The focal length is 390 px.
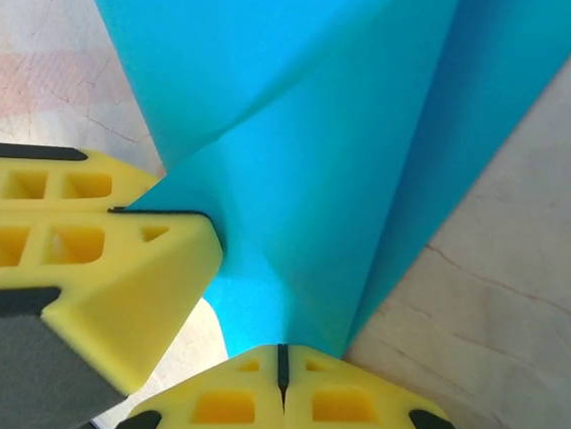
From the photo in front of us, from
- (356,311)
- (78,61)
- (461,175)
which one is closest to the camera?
(461,175)

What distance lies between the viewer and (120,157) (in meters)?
0.123

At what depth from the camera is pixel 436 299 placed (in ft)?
0.214

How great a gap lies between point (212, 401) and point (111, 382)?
2.4 centimetres

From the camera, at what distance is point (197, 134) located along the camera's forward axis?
0.090m

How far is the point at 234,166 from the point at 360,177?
0.094 ft

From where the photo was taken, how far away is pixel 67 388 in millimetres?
75

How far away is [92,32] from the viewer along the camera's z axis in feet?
0.358

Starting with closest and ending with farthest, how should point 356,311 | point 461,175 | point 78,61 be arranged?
point 461,175 → point 356,311 → point 78,61

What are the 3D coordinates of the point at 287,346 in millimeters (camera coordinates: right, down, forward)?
(0, 30, 89)

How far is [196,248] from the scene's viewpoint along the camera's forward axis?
3.41 inches

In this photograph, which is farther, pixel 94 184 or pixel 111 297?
pixel 94 184

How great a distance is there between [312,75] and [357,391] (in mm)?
54

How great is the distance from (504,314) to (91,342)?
0.068 metres

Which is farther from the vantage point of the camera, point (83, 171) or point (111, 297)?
point (83, 171)

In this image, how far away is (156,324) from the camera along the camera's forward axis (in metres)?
0.082

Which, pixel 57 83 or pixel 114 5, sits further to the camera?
pixel 57 83

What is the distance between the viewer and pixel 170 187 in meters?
0.089

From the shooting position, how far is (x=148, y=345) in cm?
8.1

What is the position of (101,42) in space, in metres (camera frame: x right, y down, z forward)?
(-0.051, -0.048, 0.108)

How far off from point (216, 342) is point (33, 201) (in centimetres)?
6.8

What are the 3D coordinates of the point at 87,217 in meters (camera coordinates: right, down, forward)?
(-0.041, 0.001, 0.081)
